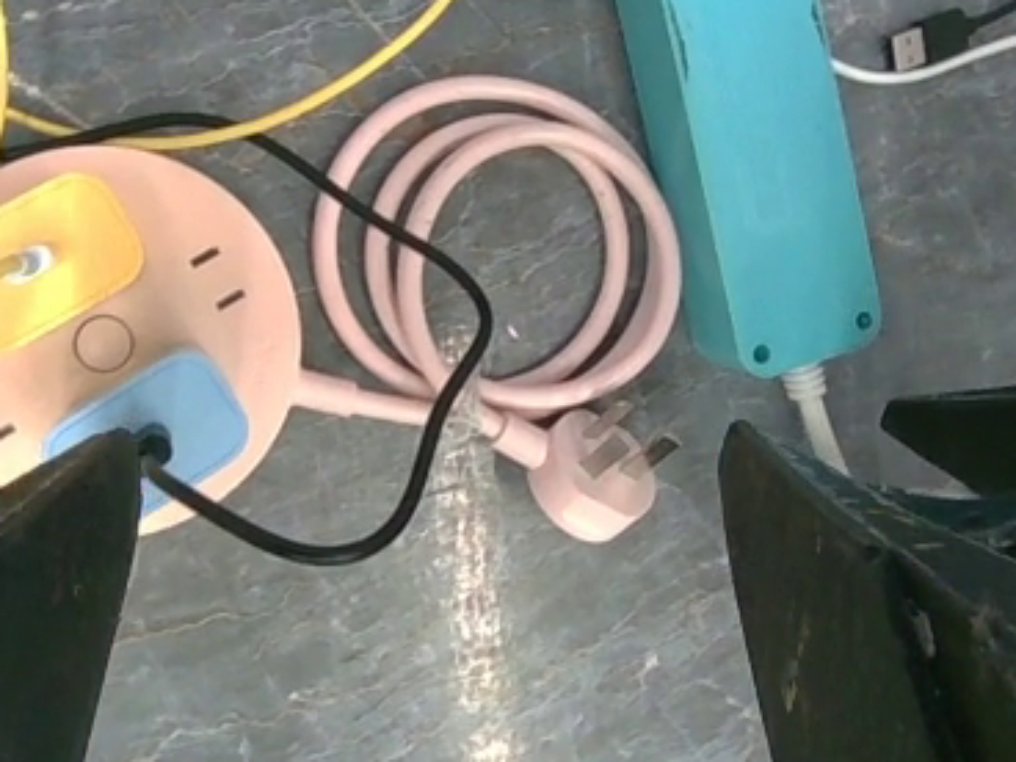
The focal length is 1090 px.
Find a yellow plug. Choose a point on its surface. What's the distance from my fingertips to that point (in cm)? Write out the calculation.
Where the fingertips would meet: at (428, 452), depth ≈ 14.9 cm
Yellow plug: at (73, 227), depth ≈ 23.0 cm
Forward = object depth - fingertip depth = 23.0 - 14.9 = 8.1 cm
Right of the fingertips ≈ -7.6 cm
Down from the fingertips ≈ -3.7 cm
Straight-line distance = √(forward² + right² + down²) = √(8.1² + (-7.6)² + (-3.7)²) = 11.7 cm
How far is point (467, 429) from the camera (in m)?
0.328
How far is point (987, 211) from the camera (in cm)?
37.2
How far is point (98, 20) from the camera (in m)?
0.298
